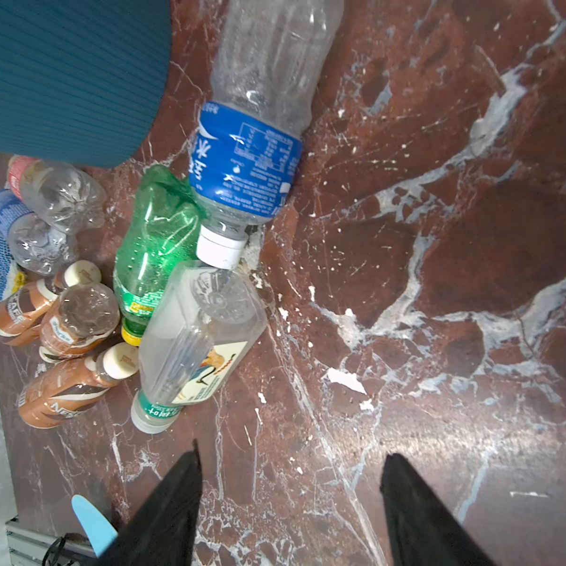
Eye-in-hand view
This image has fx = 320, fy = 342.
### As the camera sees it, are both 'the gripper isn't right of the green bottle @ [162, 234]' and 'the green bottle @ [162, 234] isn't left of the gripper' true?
no

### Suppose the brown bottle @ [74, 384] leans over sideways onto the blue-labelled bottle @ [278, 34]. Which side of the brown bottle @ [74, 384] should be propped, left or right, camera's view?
right

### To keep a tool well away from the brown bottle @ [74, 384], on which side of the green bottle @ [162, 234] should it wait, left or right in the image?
right

